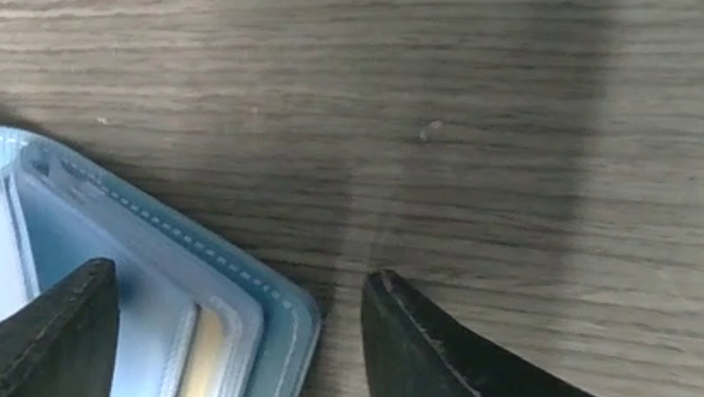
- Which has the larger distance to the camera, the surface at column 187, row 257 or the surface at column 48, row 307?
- It's the surface at column 187, row 257.
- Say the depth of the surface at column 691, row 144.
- 12.8 cm or so.
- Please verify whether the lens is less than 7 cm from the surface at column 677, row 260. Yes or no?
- No.
